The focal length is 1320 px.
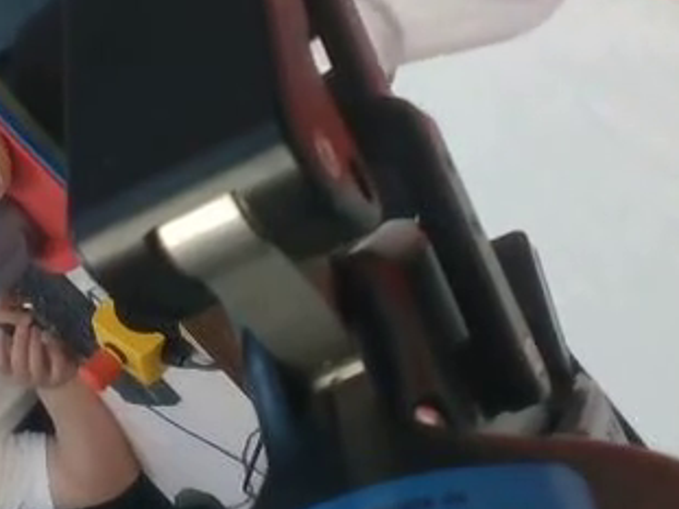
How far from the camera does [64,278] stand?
149.1 cm

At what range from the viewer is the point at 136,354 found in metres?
1.37

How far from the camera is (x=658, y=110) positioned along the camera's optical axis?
1.946 ft

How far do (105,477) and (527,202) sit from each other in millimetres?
1285

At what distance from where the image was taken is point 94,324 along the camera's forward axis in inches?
54.43

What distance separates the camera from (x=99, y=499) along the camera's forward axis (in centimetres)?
189.2

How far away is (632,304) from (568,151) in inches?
4.31

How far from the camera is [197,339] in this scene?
4.336 feet

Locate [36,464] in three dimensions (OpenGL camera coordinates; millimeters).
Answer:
(-442, -306, -1906)

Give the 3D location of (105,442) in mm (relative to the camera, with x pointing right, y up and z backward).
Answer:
(-326, -263, -1836)

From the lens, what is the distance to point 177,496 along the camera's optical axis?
1.88 metres

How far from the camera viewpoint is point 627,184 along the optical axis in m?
0.64

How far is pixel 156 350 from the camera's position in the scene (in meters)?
1.37

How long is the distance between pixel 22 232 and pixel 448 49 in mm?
1105

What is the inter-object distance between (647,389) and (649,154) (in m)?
0.20

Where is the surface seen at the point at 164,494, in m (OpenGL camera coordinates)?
(-0.260, -0.358, -1.960)
